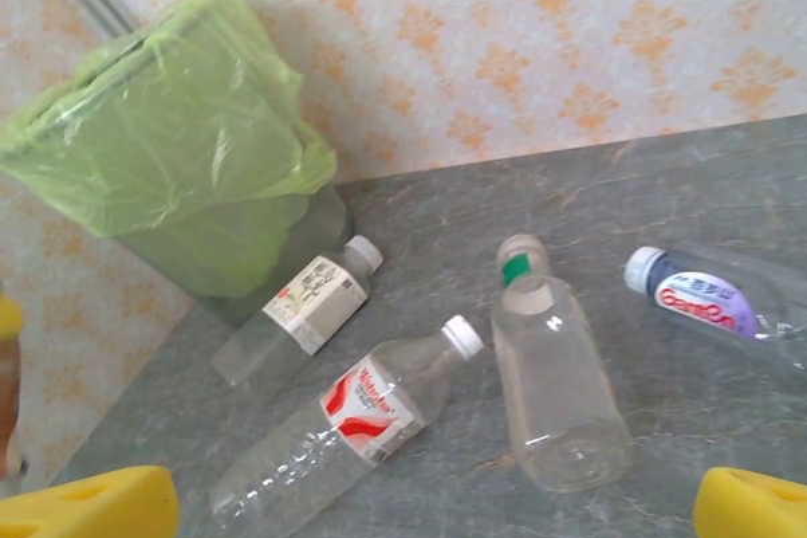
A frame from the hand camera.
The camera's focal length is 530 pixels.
- Starting at the small white-labelled bottle near (282,338) and applying the offset to the purple-labelled bottle near (794,319) twice, on which side of the purple-labelled bottle near (794,319) do you land, left or right?
- Right
- If the image were mirrored left-to-right, which side would the white-capped bottle near (392,393) be on relative to the purple-labelled bottle near (794,319), left or right?
- Right
- With two side-by-side cameras at this spot, which would have the smaller pixel offset between views: the small white-labelled bottle near (282,338) or the purple-labelled bottle near (794,319)?
- The small white-labelled bottle
- After applying np.flipud to the image, which would appear higher, the small white-labelled bottle near (282,338) or the red-white label near (373,419)?
- The red-white label
- If I rotate the picture 90 degrees clockwise, is the gripper above or below the small white-labelled bottle near (282,338)?
- Below
- In the camera view, which side of the red-white label near (373,419), right or left, faces toward the gripper?
- Right
